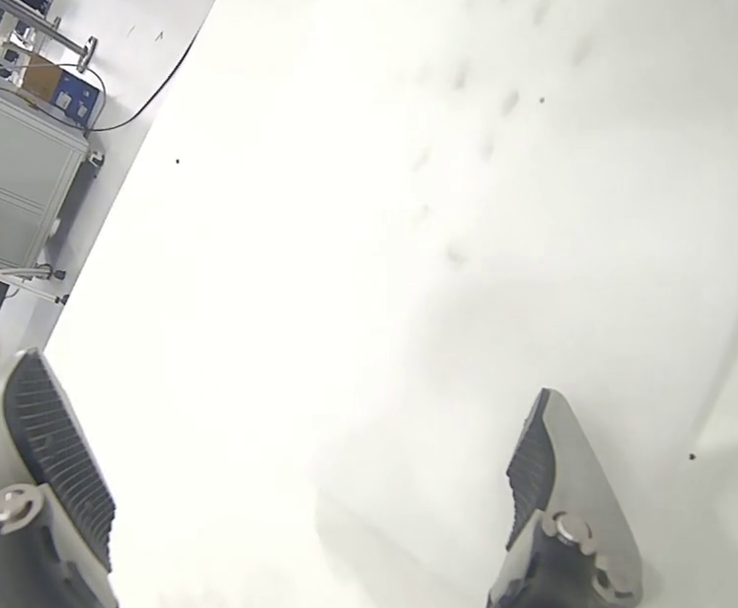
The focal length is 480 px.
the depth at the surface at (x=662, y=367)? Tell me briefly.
13.1 cm, roughly.
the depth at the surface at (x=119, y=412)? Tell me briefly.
29.3 cm, roughly.
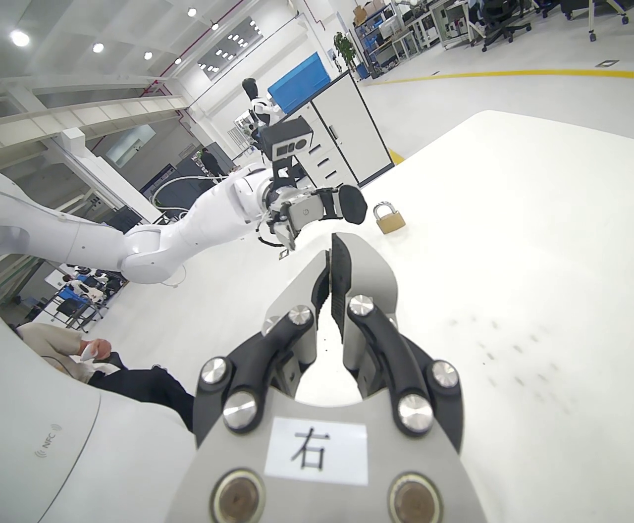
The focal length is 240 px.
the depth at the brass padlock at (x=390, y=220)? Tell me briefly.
41.0 cm, roughly.
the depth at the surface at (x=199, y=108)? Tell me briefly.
527.5 cm, roughly.
